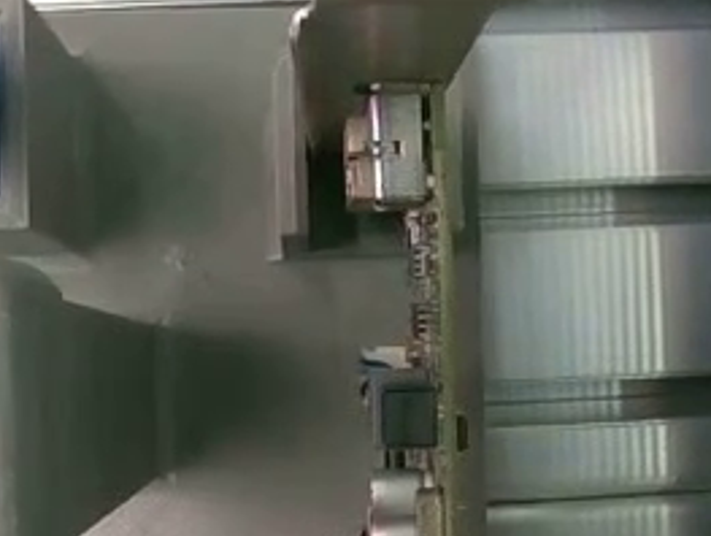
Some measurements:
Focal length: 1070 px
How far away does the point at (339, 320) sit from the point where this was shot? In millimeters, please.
212 mm

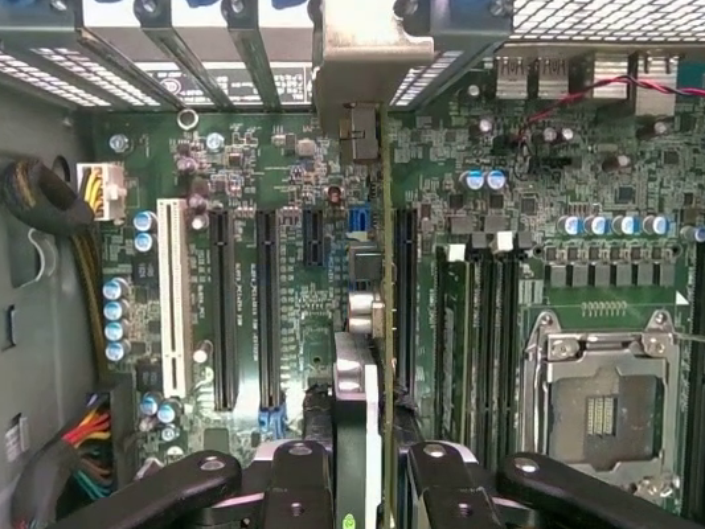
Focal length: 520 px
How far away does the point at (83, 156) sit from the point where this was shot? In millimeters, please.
222 mm

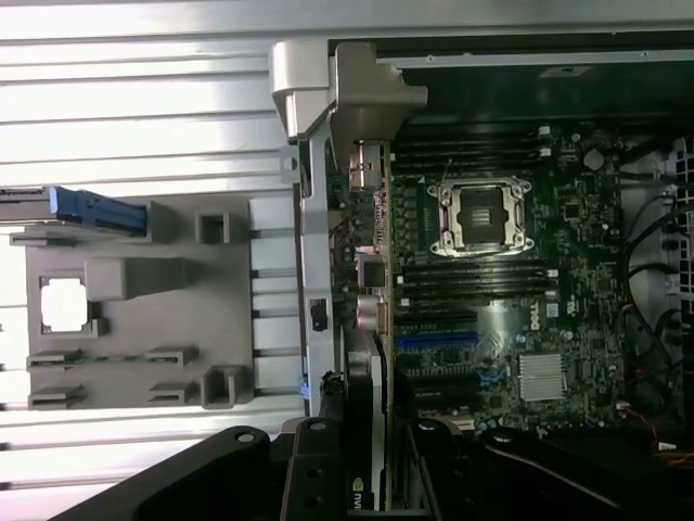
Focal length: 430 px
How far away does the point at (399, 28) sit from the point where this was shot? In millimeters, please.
428 mm

